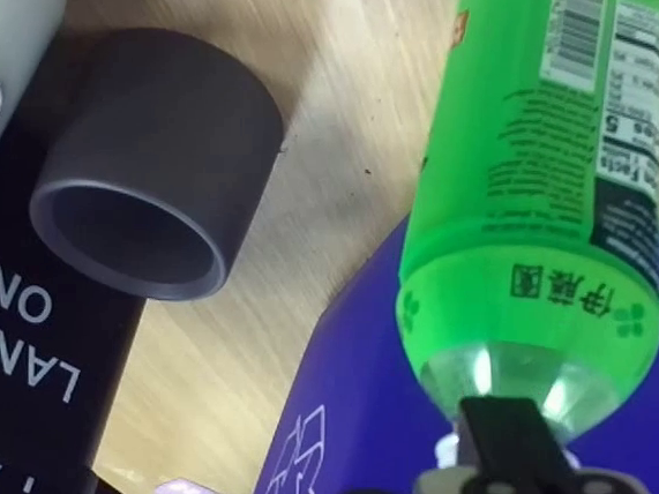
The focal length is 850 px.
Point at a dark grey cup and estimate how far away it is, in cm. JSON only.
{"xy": [162, 141], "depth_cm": 33.1}
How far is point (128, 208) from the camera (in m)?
0.383
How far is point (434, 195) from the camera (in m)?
0.206
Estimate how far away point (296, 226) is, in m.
0.454
